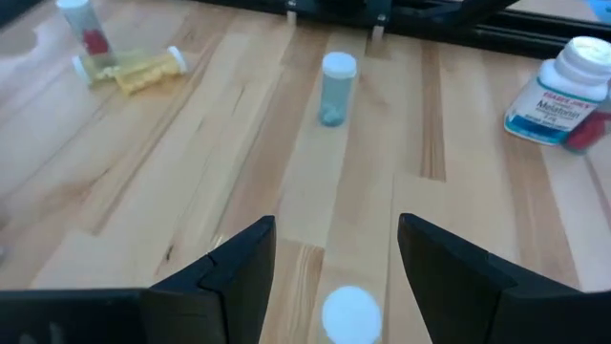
[request] relative to the white-capped bottle seen at <563, 94>, is the blue bottle seen at <338, 61> left or right in the picture?
[reply] left
[request] Is the blue bottle seen at <338, 61> narrow enough for the jaws at an opening of 10 mm? Reply YES or NO.
[reply] NO.
